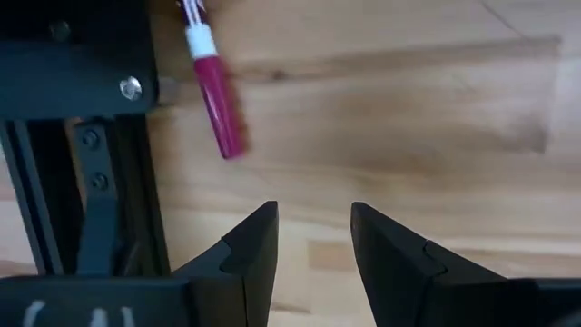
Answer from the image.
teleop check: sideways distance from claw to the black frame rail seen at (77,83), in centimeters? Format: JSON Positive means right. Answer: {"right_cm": -10.0}
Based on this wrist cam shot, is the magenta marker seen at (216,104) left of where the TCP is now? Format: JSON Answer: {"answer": true}
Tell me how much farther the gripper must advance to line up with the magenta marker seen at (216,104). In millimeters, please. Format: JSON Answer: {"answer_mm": 36}
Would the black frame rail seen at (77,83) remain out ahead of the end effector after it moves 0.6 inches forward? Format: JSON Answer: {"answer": true}
